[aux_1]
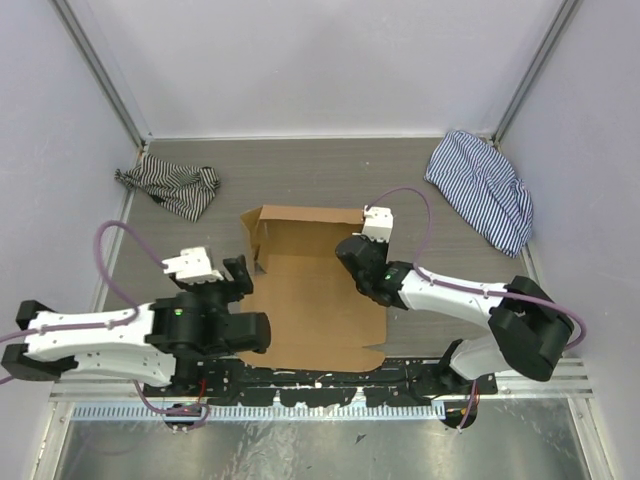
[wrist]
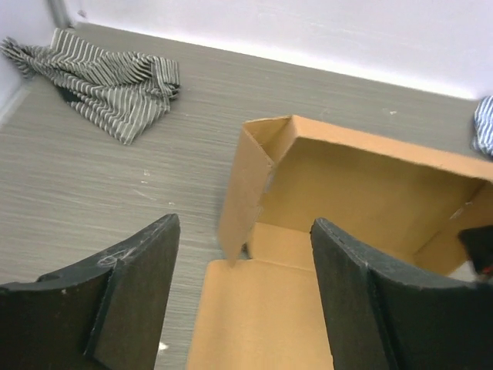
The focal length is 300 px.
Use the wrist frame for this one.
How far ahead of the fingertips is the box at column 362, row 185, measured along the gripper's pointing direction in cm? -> 16.1 centimetres
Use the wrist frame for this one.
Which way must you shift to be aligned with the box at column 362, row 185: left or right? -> right
